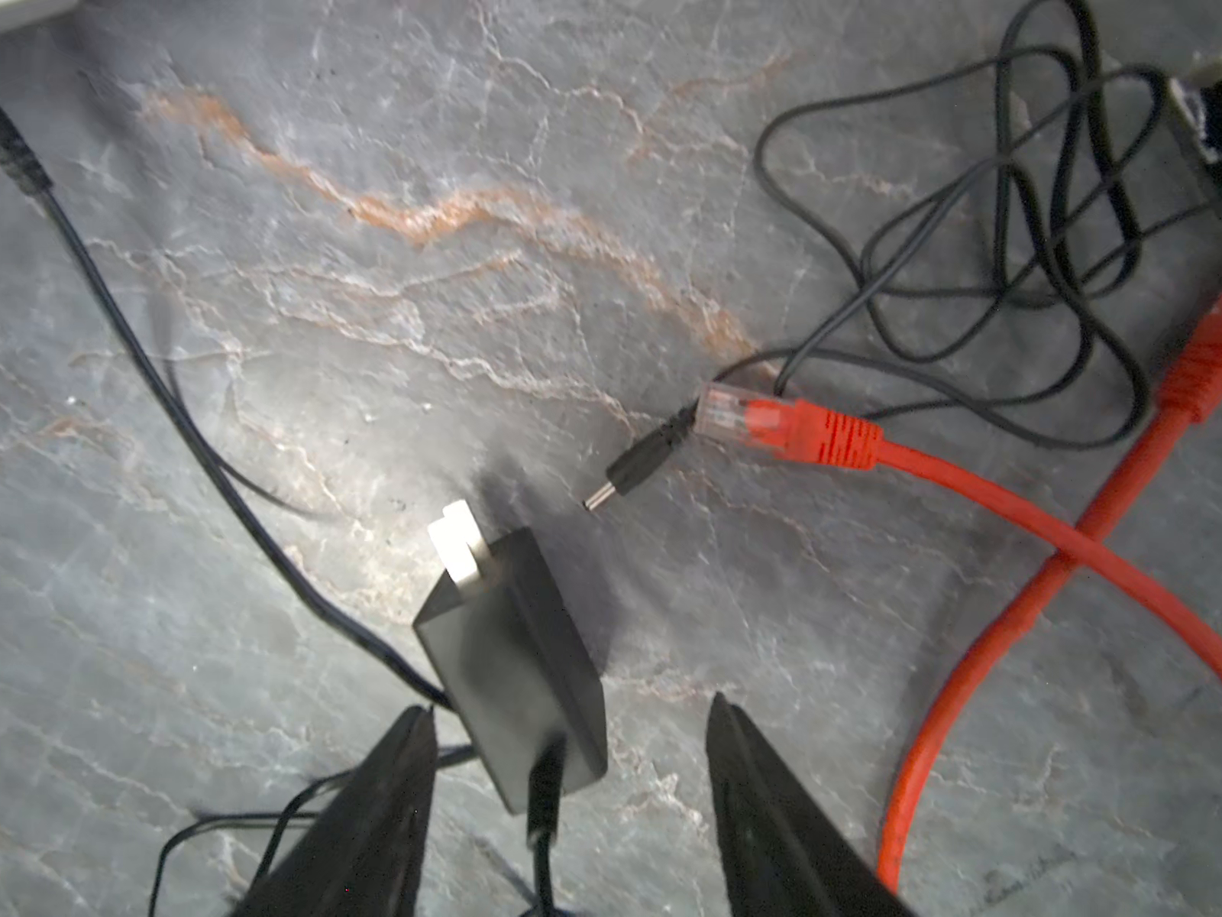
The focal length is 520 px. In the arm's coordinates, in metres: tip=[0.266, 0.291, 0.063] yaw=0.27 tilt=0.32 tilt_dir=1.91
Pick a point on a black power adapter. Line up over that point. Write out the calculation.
Black power adapter: at (494, 625)
Where the gripper would land: (566, 671)
Error right in the picture ≈ -0.016 m
Error up in the picture ≈ 0.011 m
Picture right, in the arm's axes = (cos(yaw), sin(yaw)) = (cos(0.27), sin(0.27)) = (0.964, 0.267)
Picture up, in the arm's axes = (-sin(yaw), cos(yaw)) = (-0.267, 0.964)
Move = error right × picture right + error up × picture up = -0.016 × (0.964, 0.267) + 0.011 × (-0.267, 0.964) = (-0.018, 0.006) m
Target = tip + move = (0.266, 0.291) + (-0.018, 0.006) = (0.248, 0.297) m
Distance to move = √((-0.018)² + 0.006²) = 0.019 m
Lined up before moving (within 0.02 m)? 0.019 < 0.02, so yes
